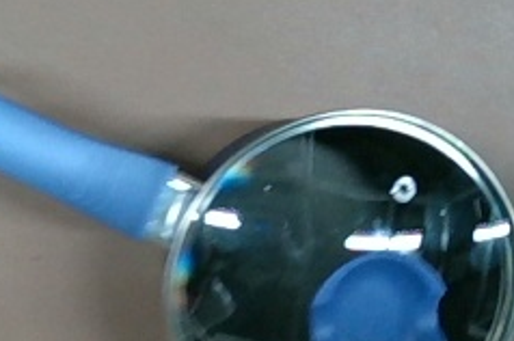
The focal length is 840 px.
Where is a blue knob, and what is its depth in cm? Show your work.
Pixel: (374, 324)
Endpoints: (309, 329), (438, 323)
Size in the image = sqrt((438 - 309)**2 + (329 - 323)**2) = 129 px
Physical size ~ 5.5 cm
Distance from the camera = focal length * physical size / size in the image = 840 * 5.5 / 129 = 35.8 cm
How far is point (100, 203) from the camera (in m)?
0.372
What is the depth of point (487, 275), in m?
0.389
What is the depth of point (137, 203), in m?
0.379
